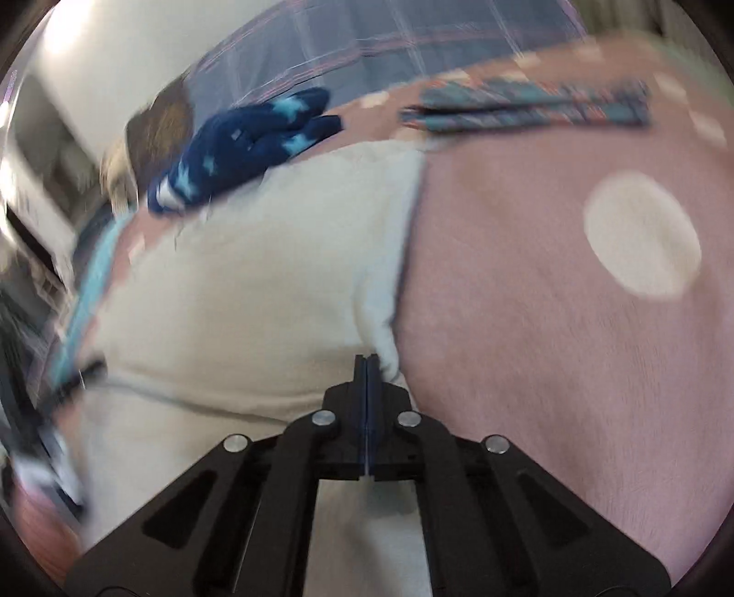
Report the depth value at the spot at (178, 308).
approx. 203 mm
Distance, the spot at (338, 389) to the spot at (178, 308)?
approx. 187 mm
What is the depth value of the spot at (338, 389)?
approx. 96 mm
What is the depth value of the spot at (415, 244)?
approx. 138 mm
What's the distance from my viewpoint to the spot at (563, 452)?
approx. 64 mm
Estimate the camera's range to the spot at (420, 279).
approx. 125 mm
